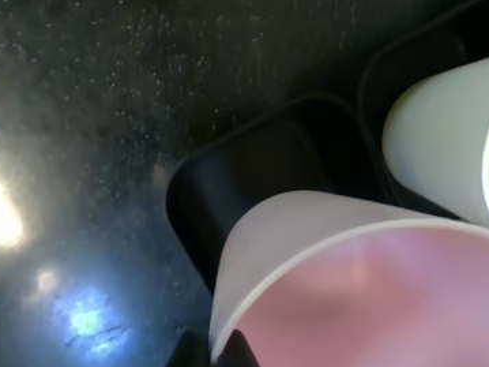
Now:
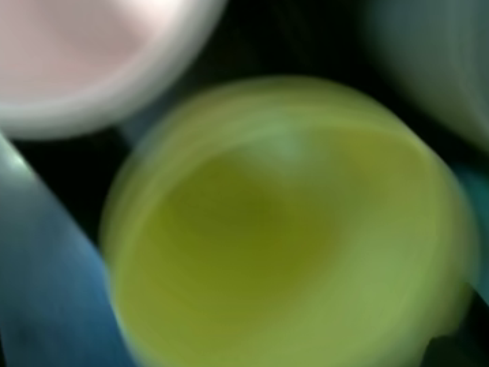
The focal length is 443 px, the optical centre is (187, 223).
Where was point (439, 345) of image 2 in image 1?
on the gripper
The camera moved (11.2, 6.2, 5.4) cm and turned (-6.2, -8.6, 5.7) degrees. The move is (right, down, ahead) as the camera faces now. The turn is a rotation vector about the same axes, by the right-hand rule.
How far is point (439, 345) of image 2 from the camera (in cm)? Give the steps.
Same point in image 1: it moves with the camera, so can't triangulate
Estimated depth ≈ 8.5 cm
